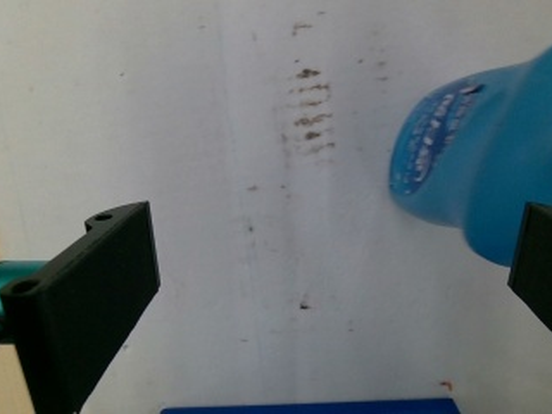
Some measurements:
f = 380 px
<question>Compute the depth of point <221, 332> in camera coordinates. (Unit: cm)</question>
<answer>About 31 centimeters.</answer>
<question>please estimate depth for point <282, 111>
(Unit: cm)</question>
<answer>About 28 centimeters.</answer>
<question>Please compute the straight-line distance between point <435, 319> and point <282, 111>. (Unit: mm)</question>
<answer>About 205 millimeters.</answer>
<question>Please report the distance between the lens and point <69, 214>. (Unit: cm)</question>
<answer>About 31 centimeters.</answer>
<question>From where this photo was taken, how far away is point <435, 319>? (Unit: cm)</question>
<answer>About 29 centimeters.</answer>
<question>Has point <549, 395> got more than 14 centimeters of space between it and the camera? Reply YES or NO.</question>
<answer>YES.</answer>
